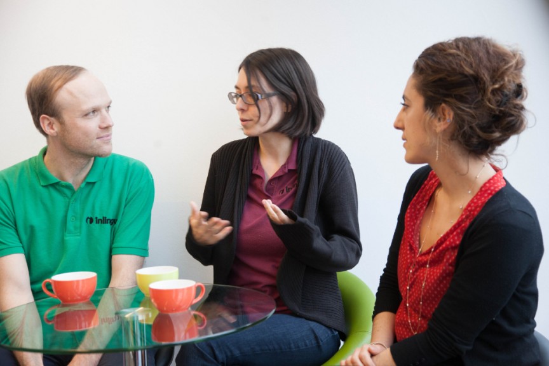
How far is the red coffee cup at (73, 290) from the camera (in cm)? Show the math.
Edge pixels: (41, 288), (97, 284)
Physical span ≈ 15.4 cm
Span in pixels = √((97 - 41)² + (288 - 284)²) = 56 px
Focal length ≈ 540 px
Depth = focal length × physical span / span in pixels = 540 × 15.4 / 56 = 148.5 cm
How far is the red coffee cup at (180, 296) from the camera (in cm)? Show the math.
Edge pixels: (150, 298), (205, 292)
Physical span ≈ 14.0 cm
Span in pixels = √((205 - 150)² + (298 - 292)²) = 55 px
Depth = focal length × physical span / span in pixels = 540 × 14.0 / 55 = 137.5 cm
